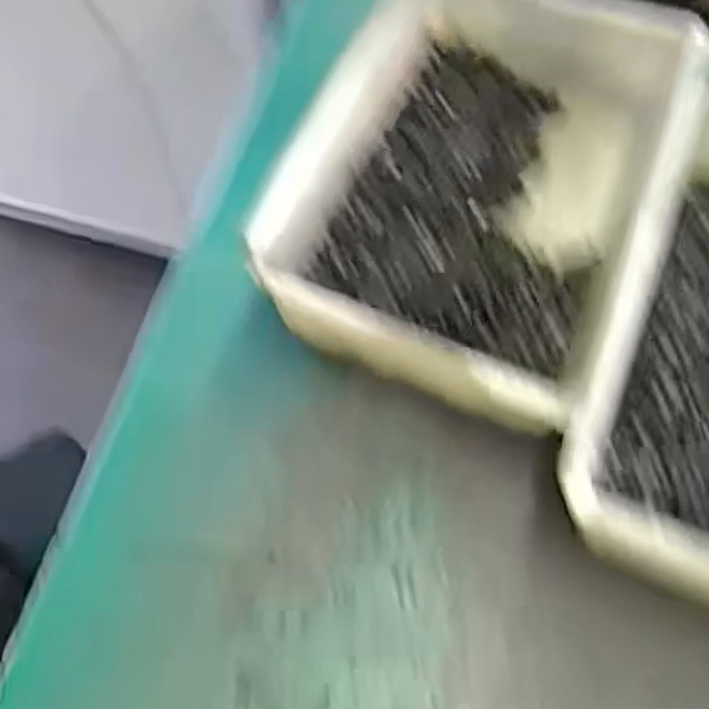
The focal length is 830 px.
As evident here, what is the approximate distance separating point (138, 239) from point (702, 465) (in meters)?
0.937

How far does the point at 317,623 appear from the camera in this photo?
0.294 meters

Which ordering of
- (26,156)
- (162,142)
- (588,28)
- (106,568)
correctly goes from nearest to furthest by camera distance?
(106,568)
(588,28)
(162,142)
(26,156)

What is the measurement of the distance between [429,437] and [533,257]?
0.095 meters

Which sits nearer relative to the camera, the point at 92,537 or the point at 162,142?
the point at 92,537

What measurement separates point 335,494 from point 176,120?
650 mm

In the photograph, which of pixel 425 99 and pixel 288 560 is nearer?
pixel 288 560

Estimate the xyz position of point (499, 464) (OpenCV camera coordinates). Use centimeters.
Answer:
(5.5, 4.2, 31.6)

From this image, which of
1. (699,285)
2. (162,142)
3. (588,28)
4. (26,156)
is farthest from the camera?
(26,156)

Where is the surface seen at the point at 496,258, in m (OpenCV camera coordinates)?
(0.059, -0.040, 0.345)

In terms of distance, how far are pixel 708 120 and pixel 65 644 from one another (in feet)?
1.048

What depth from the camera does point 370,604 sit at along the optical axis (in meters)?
0.298

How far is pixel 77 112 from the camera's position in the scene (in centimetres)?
92.2

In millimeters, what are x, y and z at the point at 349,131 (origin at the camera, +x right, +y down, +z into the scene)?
(-2, -96, 357)

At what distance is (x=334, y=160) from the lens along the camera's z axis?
35.2cm

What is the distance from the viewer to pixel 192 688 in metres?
0.283

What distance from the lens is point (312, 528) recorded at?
1.014 ft

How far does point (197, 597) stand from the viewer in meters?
0.296

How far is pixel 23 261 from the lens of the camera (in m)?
1.195

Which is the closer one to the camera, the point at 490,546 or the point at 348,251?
the point at 490,546

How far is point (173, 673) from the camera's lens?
284 mm

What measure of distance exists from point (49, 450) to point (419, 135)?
26.8 cm

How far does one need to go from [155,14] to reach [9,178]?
18.30 inches
